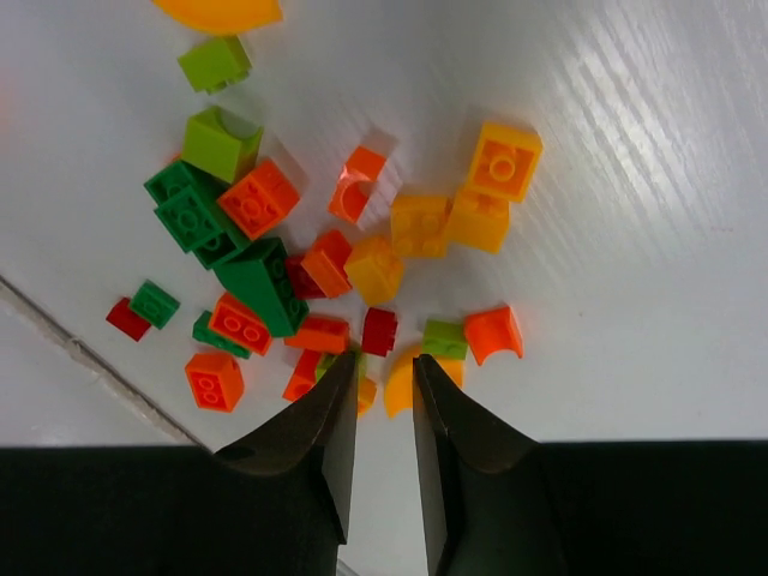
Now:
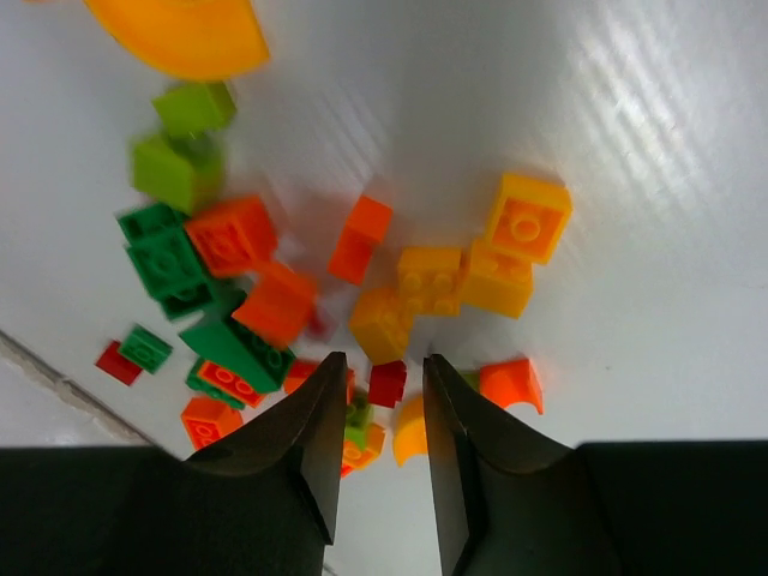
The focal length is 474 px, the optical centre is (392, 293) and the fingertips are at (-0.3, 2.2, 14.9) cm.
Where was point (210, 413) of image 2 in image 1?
[213, 365]
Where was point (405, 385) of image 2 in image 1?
[396, 335]
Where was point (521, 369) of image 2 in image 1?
[502, 317]
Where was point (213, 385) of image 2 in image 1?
[219, 335]
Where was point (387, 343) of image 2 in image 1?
[381, 287]
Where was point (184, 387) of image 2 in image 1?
[189, 340]
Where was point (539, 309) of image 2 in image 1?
[516, 246]
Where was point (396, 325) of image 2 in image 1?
[389, 269]
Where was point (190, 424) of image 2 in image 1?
[193, 376]
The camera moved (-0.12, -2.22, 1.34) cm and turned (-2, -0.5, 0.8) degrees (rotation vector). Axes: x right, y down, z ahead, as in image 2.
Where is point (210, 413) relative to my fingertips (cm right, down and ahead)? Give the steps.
Match in image 1: (213, 365)
Lens distortion: small
With the camera's turn undone = (213, 365) rotated by (2, 0.5, -0.8) degrees = (219, 350)
Disparity in y = 350 - 413 = -63 px
Pixels from centre = 350 - 293 = 57 px
Depth = (focal length · move down - pixels from centre · move ahead) / disparity = (474 · (-2.22) - 57 · 1.34) / (-63) = (-1052.28 - 76.38) / (-63) = -1128.66 / (-63) = 17.9 cm
Right of the camera = (x - centre x) · depth / focal length = (210 - 392) · 17.9 / 474 = -6.9 cm
Down from the camera = (y - centre y) · depth / focal length = (413 - 293) · 17.9 / 474 = 4.5 cm
From the fingertips = (right, down, depth) - fingertips = (-6.9, 4.5, 17.9) - (-0.3, 2.2, 14.9) = (-6.6, 2.3, 3.0) cm
Would closing now pinch that exact spot? no
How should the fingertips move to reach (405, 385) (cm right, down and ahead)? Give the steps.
Match in image 1: (396, 335)
Lens distortion: small
With the camera's turn undone = (396, 335) rotated by (2, 0.5, -0.8) degrees = (401, 318)
Disparity in y = 318 - 385 = -67 px
Pixels from centre = 318 - 293 = 25 px
Depth = (focal length · move down - pixels from centre · move ahead) / disparity = (474 · (-2.22) - 25 · 1.34) / (-67) = (-1052.28 - 33.5) / (-67) = -1085.78 / (-67) = 16.2 cm
Right of the camera = (x - centre x) · depth / focal length = (405 - 392) · 16.2 / 474 = 0.4 cm
Down from the camera = (y - centre y) · depth / focal length = (385 - 293) · 16.2 / 474 = 3.1 cm
From the fingertips = (right, down, depth) - fingertips = (0.4, 3.1, 16.2) - (-0.3, 2.2, 14.9) = (0.7, 0.9, 1.3) cm
Would closing now pinch that exact spot? maybe
